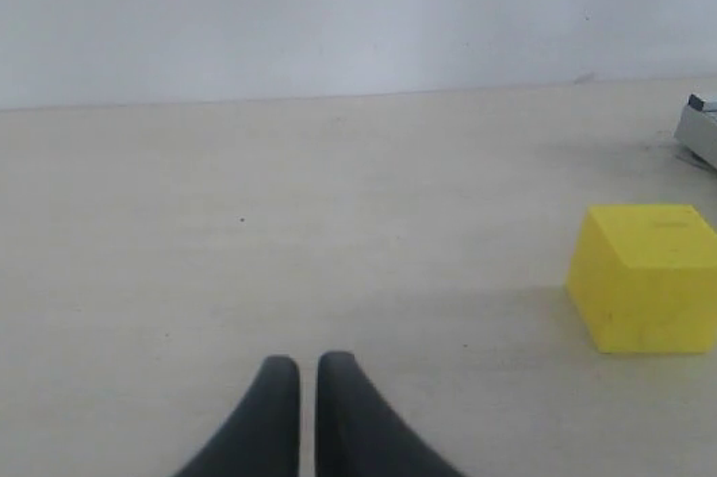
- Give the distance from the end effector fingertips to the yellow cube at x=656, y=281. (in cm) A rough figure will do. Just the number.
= 29
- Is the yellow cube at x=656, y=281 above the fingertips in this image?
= yes
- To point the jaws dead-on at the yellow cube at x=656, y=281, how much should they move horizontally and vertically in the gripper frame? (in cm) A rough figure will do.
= 18 right, 6 down
